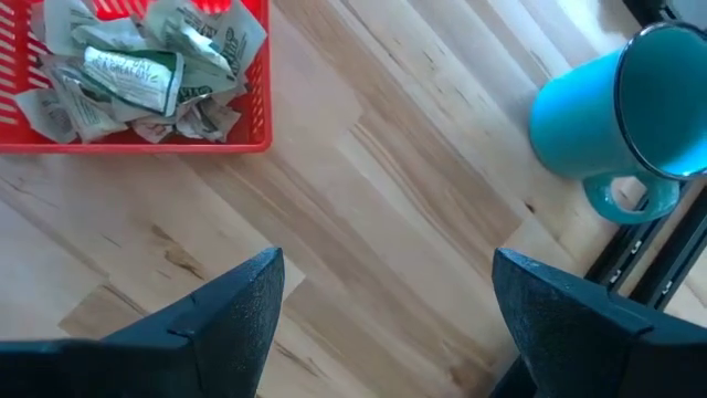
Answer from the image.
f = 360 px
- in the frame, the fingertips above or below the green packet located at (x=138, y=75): Below
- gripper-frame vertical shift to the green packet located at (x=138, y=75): Up by 5.1 cm
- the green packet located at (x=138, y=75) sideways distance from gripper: Left by 14.1 cm
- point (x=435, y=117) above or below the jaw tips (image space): Above
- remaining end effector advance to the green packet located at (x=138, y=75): 12.7 cm
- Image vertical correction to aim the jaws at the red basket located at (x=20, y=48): Up
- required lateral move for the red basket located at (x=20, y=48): Left
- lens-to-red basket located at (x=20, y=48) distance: 21.2 cm
